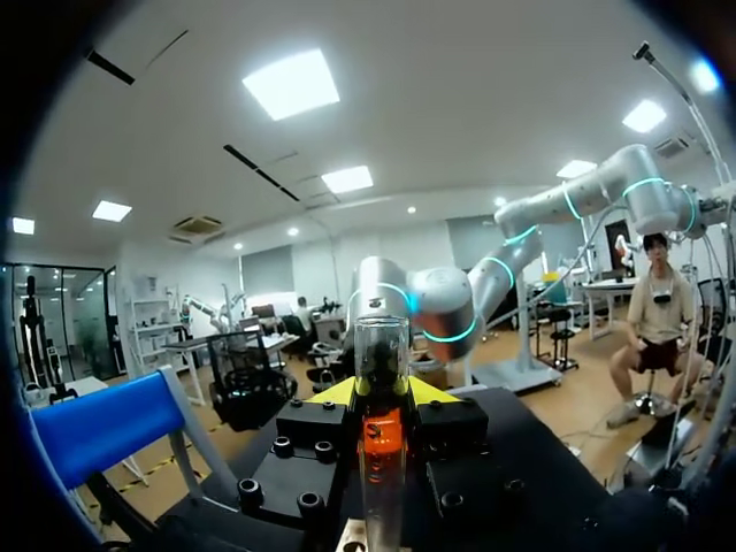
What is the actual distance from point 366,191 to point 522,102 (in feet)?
8.560

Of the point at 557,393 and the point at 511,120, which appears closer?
the point at 557,393

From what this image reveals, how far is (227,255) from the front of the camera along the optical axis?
4940mm

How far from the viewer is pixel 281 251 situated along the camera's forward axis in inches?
206.25

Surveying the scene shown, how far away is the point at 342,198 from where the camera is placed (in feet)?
12.158

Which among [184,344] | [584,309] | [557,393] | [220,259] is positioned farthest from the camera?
[220,259]

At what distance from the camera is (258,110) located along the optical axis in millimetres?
1395

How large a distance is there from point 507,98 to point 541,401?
8.905 feet

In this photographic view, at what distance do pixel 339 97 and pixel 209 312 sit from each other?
8.161ft

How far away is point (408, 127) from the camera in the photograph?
205.7cm

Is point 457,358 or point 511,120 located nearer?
point 457,358

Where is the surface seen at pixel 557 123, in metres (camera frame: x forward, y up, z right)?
(1.719, 1.856, 1.991)

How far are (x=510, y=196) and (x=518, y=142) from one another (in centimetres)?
184.1

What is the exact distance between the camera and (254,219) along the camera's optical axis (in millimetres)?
3742

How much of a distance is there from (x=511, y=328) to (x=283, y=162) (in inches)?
184.94

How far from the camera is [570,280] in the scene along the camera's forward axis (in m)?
3.248

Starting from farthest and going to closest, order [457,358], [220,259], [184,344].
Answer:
[220,259]
[184,344]
[457,358]

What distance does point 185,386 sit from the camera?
2.573 m

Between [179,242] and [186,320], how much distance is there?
90.51 inches

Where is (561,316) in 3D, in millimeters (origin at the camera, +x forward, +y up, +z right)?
(2143, -314, 2001)

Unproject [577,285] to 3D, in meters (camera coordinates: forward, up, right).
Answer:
(3.156, 0.043, 3.356)

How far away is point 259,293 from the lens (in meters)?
5.199

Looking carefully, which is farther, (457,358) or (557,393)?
(557,393)
